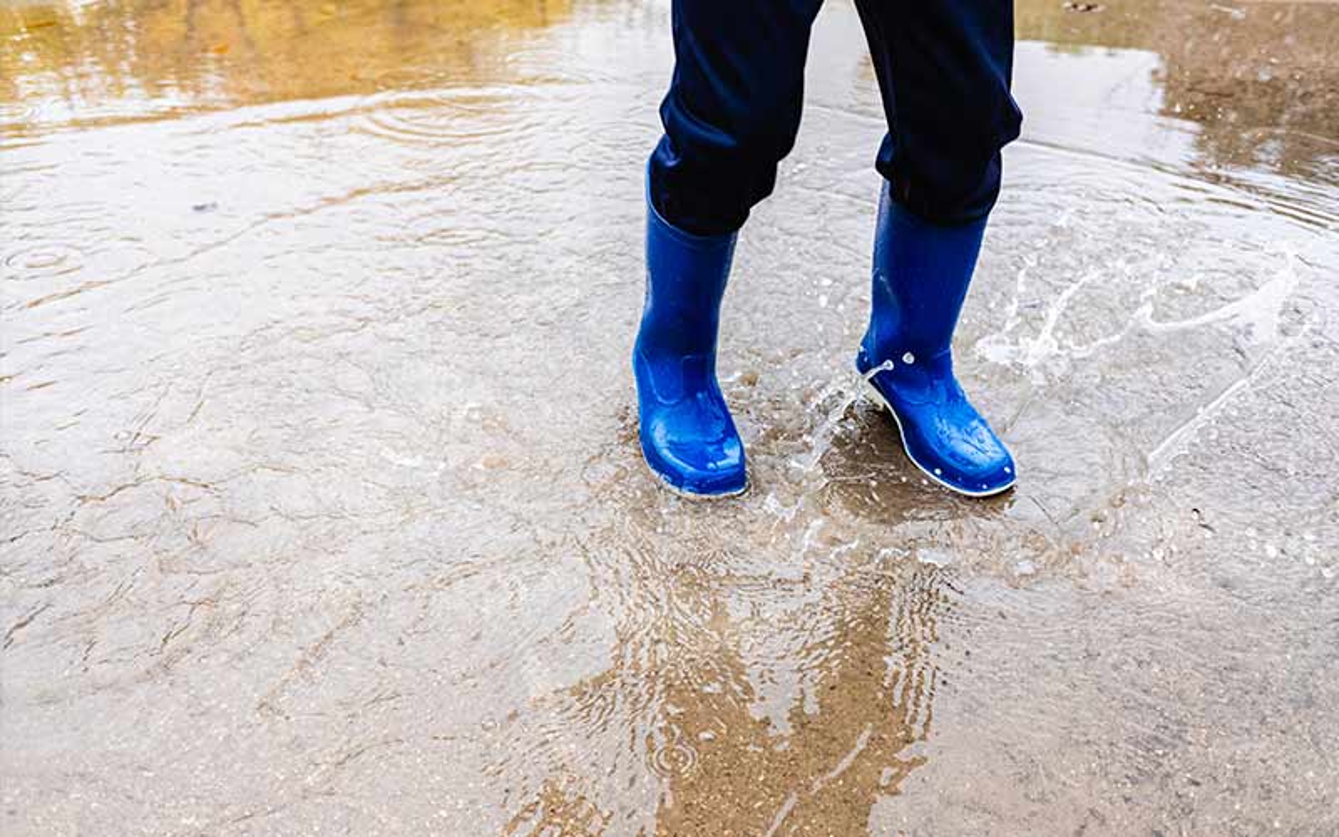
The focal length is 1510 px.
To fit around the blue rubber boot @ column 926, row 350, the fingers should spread 72 millimetres.
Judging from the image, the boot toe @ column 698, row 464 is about 79 millimetres long.
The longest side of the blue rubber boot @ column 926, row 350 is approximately 238 millimetres.
